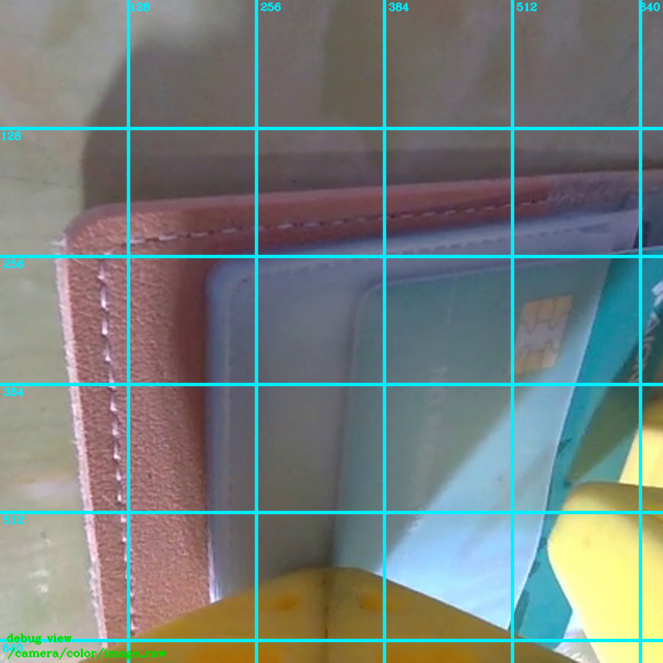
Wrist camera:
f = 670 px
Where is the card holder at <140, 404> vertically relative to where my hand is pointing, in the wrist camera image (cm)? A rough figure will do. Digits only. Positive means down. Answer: -3
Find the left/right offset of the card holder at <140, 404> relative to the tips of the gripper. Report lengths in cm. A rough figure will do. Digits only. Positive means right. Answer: -2
